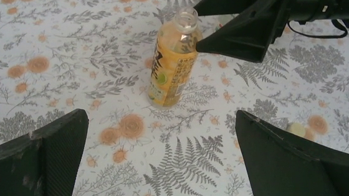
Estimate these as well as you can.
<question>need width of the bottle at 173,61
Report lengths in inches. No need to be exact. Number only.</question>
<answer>2</answer>
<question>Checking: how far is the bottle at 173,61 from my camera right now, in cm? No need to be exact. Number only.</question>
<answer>33</answer>
